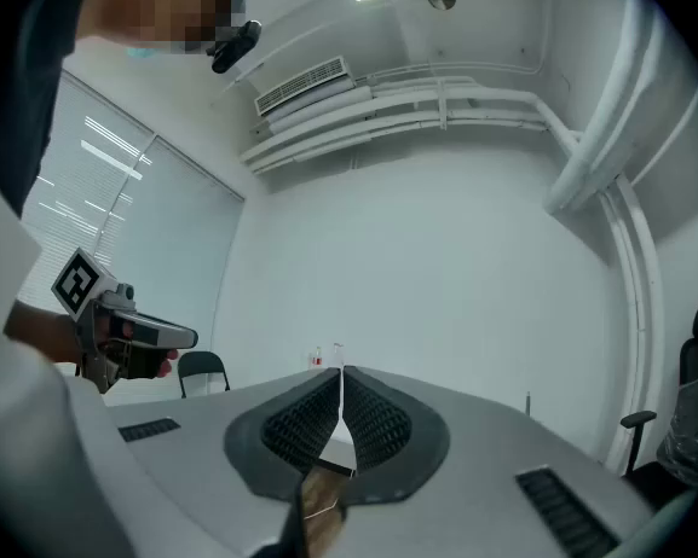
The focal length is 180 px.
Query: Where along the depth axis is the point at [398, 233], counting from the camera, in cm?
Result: around 134.0 centimeters
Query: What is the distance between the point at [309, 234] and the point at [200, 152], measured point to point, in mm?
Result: around 1328 millimeters
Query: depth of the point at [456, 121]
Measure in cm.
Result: around 110.0 centimeters
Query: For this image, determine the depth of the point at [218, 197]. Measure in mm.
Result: around 1449 millimeters
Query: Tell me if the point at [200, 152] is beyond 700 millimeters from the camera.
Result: yes
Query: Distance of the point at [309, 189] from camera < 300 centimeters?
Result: yes
